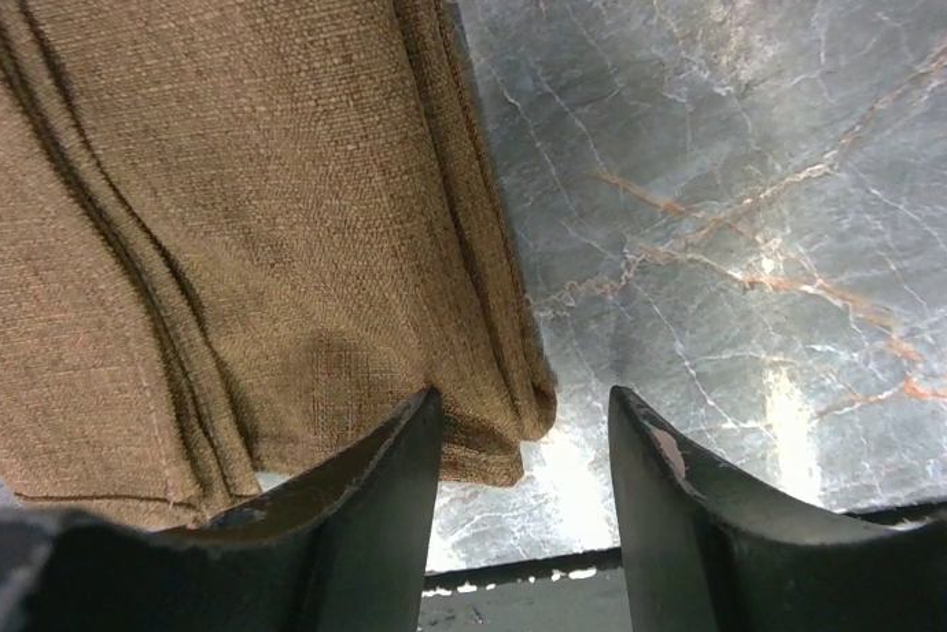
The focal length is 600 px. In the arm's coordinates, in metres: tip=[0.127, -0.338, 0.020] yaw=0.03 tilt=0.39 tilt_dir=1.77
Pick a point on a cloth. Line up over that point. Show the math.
Cloth: at (227, 261)
Going straight down, the gripper lands at: (521, 403)
Offset right in the image ≈ -0.068 m
Offset up in the image ≈ 0.036 m
Image right, in the arm's axes = (cos(yaw), sin(yaw)) = (cos(0.03), sin(0.03)) = (1.000, 0.030)
Image up, in the arm's axes = (-sin(yaw), cos(yaw)) = (-0.030, 1.000)
Move = offset right · image right + offset up · image up = -0.068 · (1.000, 0.030) + 0.036 · (-0.030, 1.000) = (-0.069, 0.034) m
Target = tip + move = (0.127, -0.338) + (-0.069, 0.034) = (0.058, -0.304) m
Length of the move = √((-0.069)² + 0.034²) = 0.077 m
Already lined up (within 0.02 m)? 0.077 ≥ 0.02, so no
